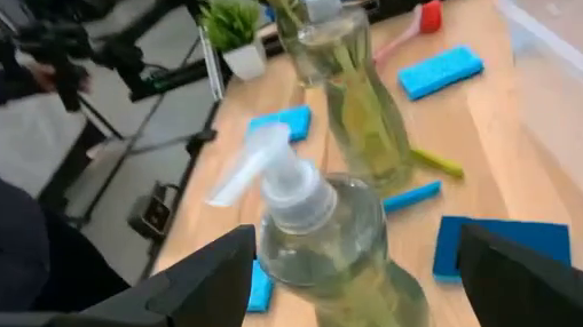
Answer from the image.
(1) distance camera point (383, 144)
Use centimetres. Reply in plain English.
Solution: Looking through the camera, point (383, 144) is about 37.0 cm away.
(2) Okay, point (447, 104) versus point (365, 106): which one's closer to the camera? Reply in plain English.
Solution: In this photo, of point (447, 104) and point (365, 106), the one closer to the camera is point (365, 106).
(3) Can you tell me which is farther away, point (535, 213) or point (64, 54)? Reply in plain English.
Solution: In this photo, of point (535, 213) and point (64, 54), the more distant one is point (64, 54).
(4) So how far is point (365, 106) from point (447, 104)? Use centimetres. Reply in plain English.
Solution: The real-world distance between point (365, 106) and point (447, 104) is approximately 18.4 cm.
